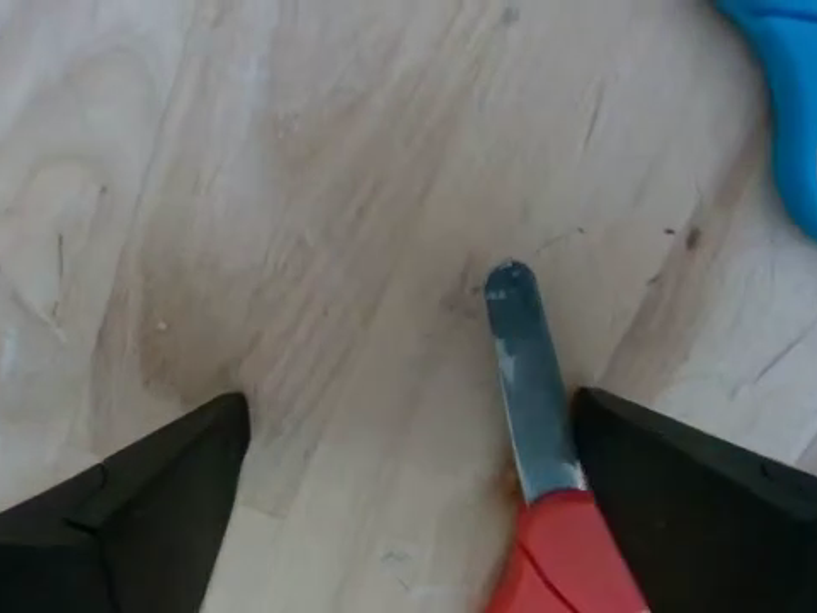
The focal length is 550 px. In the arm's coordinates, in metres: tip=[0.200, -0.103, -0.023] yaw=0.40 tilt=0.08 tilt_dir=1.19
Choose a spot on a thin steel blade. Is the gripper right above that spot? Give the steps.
Thin steel blade: at (531, 383)
Going straight down, the gripper lands at: (404, 408)
Gap right in the picture: about 0.020 m
Gap up in the picture: about 0.011 m
Picture right, in the arm's axes = (cos(yaw), sin(yaw)) = (cos(0.40), sin(0.40)) = (0.921, 0.389)
Picture up, in the arm's axes = (-sin(yaw), cos(yaw)) = (-0.389, 0.921)
Move = gap right * picture right + gap up * picture up = 0.020 * (0.921, 0.389) + 0.011 * (-0.389, 0.921) = (0.014, 0.018) m
Target = tip + move = (0.200, -0.103) + (0.014, 0.018) = (0.214, -0.085) m
Length of the move = sqrt(0.014^2 + 0.018^2) = 0.023 m
Lined up (within 0.02 m)? 0.023 >= 0.02, so no
